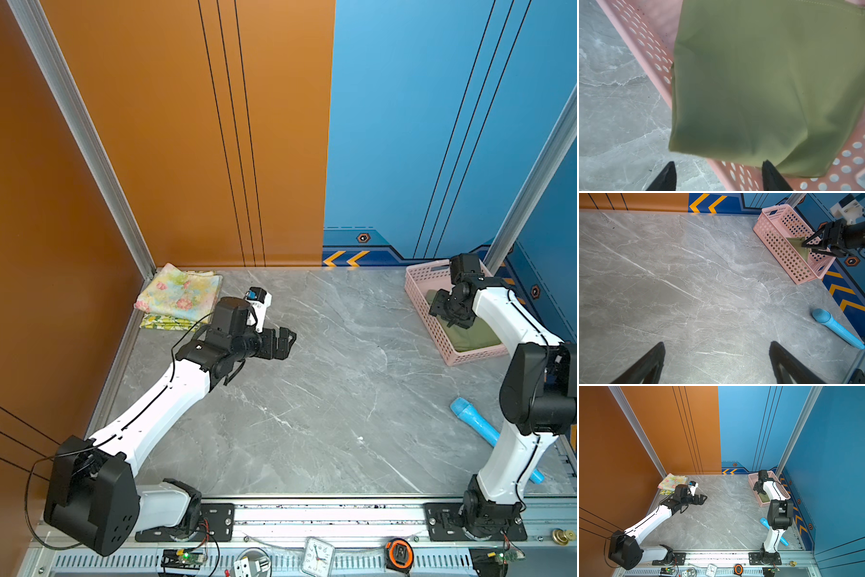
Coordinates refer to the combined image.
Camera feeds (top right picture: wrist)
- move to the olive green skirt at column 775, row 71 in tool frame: Right 0.07 metres, up 0.02 metres and forward 0.11 metres
